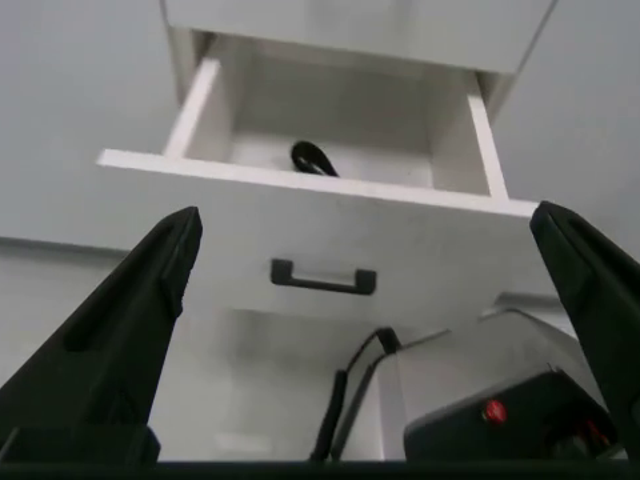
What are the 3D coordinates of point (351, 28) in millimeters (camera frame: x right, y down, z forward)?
(32, -215, 446)

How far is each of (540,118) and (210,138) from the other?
1.266 ft

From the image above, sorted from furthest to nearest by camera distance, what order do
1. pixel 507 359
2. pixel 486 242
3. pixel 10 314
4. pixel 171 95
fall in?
pixel 10 314
pixel 507 359
pixel 171 95
pixel 486 242

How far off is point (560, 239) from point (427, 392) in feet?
1.693

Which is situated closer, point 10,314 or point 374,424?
point 374,424

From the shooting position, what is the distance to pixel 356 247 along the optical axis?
0.402 meters

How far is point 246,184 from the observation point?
0.341m

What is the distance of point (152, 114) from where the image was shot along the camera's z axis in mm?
542

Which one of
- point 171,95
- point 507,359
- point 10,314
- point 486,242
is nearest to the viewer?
point 486,242

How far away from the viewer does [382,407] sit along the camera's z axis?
1.870ft

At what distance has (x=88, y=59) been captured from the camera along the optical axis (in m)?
0.490

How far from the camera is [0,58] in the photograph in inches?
19.53

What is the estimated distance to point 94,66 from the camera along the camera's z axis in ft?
1.631

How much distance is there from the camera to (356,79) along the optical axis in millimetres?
715

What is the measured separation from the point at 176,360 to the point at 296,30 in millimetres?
595

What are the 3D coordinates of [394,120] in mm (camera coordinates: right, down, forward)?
(113, -182, 668)

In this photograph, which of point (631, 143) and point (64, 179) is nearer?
point (631, 143)

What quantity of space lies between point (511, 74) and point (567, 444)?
0.483 meters

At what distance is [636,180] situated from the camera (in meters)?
0.573

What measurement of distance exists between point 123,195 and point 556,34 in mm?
440

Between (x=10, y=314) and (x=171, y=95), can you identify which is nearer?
(x=171, y=95)

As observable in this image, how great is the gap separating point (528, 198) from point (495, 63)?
22.7 cm

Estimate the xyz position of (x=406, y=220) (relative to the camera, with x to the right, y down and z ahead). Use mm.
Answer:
(72, -16, 367)
